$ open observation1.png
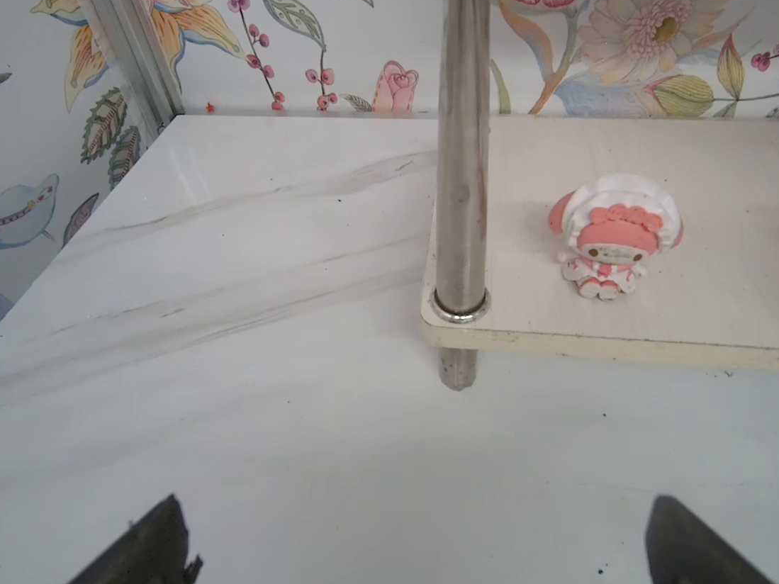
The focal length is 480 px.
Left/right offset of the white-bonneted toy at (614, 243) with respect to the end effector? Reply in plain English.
Roughly 89 mm right for the white-bonneted toy at (614, 243).

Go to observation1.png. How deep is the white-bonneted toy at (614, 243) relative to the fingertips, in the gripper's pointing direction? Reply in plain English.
133 mm forward.

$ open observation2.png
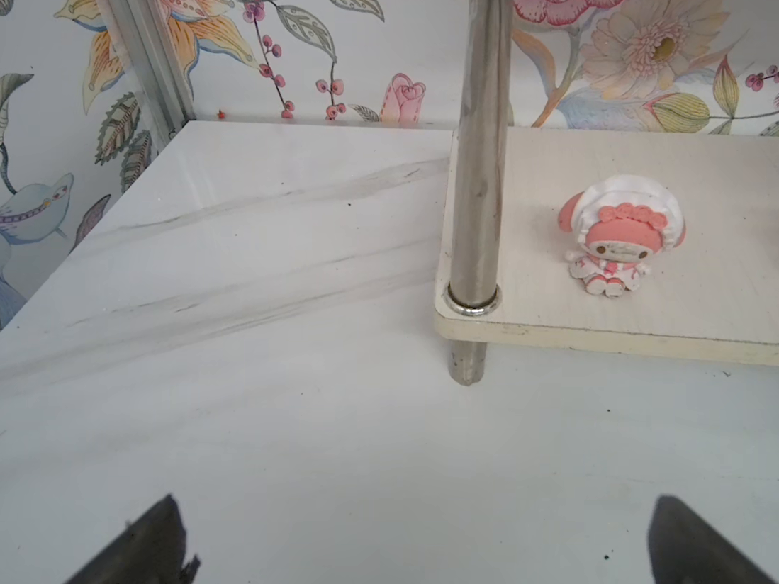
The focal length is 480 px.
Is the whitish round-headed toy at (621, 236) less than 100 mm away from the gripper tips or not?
no

